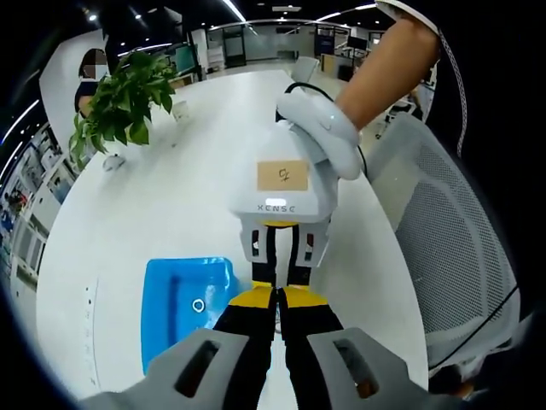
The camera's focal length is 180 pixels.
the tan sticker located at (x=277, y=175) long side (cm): 2.5
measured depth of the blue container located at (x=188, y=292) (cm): 21.1
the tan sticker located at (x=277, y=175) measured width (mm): 14
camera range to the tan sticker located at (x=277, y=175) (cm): 9.0
